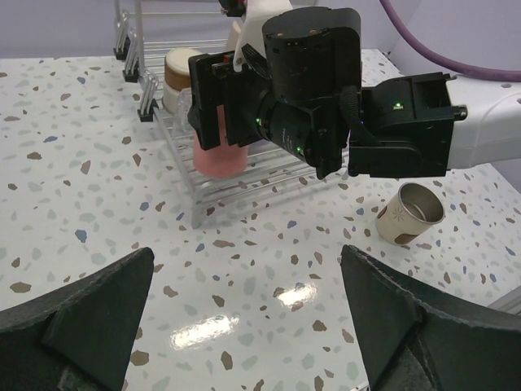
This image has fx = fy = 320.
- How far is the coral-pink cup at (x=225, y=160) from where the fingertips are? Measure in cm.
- 28.5 cm
